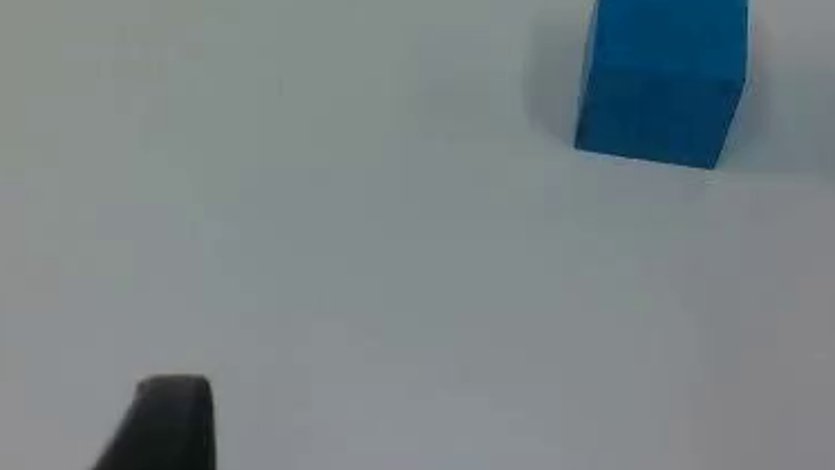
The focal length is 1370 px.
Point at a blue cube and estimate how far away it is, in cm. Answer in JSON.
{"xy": [668, 63], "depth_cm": 45.1}
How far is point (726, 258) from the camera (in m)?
0.462
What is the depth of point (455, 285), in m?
0.459
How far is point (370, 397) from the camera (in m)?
0.434
